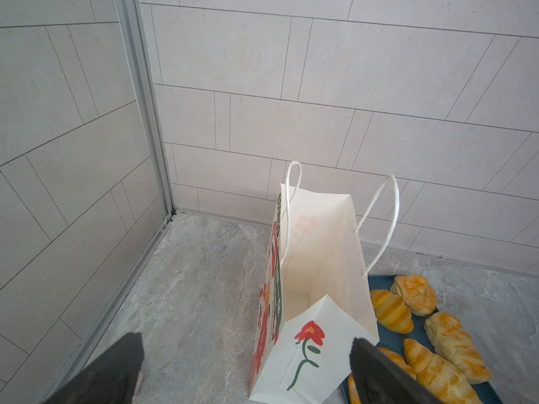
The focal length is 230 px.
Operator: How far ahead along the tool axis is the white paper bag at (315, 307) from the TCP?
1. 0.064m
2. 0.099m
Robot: 2. 0.099m
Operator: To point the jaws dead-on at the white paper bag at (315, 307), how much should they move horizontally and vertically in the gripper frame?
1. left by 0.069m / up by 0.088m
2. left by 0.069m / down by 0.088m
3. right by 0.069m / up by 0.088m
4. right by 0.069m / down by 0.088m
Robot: 4. right by 0.069m / down by 0.088m
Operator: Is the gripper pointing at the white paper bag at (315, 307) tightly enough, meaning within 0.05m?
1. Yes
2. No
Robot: 2. No
